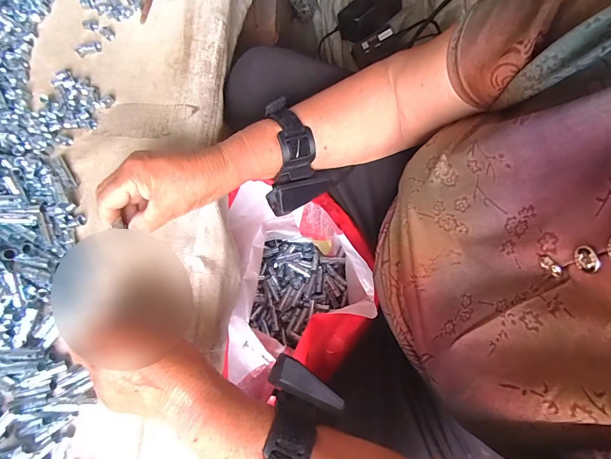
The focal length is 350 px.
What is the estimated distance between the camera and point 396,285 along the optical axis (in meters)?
0.375

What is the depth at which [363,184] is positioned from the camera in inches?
17.47

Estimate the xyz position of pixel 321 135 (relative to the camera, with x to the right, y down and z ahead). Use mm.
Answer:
(16, -93, 346)

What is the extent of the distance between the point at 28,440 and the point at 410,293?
37.9 cm

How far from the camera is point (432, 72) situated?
0.983 ft

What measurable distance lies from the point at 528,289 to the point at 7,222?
0.461 meters

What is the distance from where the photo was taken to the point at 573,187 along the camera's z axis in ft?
0.648

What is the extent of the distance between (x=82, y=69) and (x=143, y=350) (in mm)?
338

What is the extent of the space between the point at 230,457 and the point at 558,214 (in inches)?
10.86

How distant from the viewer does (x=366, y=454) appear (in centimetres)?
27.9

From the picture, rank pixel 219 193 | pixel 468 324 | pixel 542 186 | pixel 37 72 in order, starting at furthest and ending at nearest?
pixel 37 72
pixel 219 193
pixel 468 324
pixel 542 186

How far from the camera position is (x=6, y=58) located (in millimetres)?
408

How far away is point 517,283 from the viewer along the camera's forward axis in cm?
23.9

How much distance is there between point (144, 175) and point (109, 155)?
0.407 feet

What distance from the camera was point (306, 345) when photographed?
461 mm

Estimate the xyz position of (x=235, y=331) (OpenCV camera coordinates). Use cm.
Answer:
(-9.7, 14.1, 48.4)

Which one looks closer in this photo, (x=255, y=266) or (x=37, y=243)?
(x=37, y=243)

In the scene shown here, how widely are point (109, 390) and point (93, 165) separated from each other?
0.236 metres

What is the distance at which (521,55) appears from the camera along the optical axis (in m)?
0.230

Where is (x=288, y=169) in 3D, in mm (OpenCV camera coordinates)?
(-17, -61, 353)

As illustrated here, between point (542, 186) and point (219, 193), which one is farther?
point (219, 193)

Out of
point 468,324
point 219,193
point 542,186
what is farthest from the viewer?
point 219,193
